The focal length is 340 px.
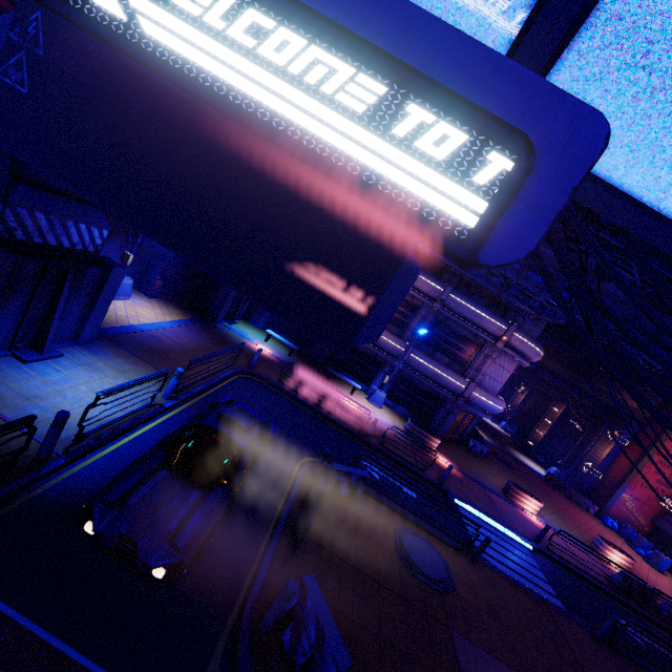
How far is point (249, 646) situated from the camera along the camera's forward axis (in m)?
5.62

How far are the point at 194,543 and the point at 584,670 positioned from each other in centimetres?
1218

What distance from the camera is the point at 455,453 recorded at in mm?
23203

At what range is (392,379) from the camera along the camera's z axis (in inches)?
946

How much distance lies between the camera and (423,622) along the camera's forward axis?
26.7 feet

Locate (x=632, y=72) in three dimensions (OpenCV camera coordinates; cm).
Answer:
(280, -248, 317)

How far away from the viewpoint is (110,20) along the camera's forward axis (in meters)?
1.82

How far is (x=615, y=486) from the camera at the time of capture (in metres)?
29.4

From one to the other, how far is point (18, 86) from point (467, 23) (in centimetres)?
392

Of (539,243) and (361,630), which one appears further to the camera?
(361,630)

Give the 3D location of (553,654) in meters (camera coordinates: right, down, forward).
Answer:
(6.30, 9.21, 9.71)

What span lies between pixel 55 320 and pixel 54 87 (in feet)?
30.4

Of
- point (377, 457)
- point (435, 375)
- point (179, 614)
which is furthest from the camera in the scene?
point (435, 375)

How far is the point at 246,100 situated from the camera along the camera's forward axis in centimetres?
179

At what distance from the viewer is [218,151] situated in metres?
1.77

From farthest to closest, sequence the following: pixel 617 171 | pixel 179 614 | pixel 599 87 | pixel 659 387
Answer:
pixel 179 614, pixel 659 387, pixel 617 171, pixel 599 87

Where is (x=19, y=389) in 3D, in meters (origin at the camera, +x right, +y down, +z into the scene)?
(-7.32, 1.23, 7.77)

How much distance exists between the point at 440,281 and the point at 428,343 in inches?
175

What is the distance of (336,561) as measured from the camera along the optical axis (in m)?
8.36

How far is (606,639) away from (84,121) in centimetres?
1927

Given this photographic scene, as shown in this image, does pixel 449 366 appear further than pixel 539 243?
Yes

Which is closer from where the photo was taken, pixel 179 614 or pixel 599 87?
pixel 599 87

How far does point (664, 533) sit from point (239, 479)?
1535 inches
